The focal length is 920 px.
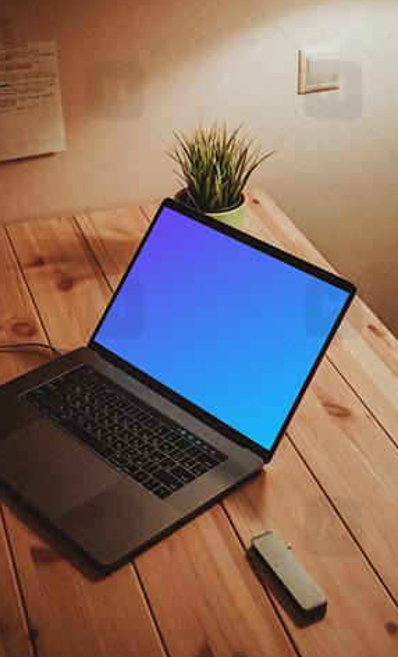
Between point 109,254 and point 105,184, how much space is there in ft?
0.69

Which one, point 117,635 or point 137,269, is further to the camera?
point 137,269

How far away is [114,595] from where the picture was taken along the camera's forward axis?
3.29 ft

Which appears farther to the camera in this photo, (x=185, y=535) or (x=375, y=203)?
(x=375, y=203)

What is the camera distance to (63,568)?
3.39 ft

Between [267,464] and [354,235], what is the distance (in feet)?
3.15

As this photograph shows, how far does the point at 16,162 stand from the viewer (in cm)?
172

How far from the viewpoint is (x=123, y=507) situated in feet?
3.59

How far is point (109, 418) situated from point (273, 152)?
33.2 inches

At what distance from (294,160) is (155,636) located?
1.17 m

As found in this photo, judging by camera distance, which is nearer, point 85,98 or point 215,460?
point 215,460

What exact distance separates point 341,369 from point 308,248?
36 centimetres

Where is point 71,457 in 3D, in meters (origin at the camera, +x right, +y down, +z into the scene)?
(-0.16, 0.16, 1.17)

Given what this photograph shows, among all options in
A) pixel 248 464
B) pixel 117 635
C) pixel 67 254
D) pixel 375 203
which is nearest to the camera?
pixel 117 635

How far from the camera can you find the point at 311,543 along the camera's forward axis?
1.06m

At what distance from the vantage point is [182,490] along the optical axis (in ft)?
3.66

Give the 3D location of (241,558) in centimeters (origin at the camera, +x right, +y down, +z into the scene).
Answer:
(5, 26, 104)

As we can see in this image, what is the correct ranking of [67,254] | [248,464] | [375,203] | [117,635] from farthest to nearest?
[375,203] → [67,254] → [248,464] → [117,635]

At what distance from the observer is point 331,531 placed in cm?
108

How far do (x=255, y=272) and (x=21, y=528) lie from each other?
0.43 metres

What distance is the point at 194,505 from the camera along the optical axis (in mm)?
1093

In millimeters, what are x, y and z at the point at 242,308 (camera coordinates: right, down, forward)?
(58, -27, 1207)

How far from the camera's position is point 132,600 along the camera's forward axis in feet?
3.27
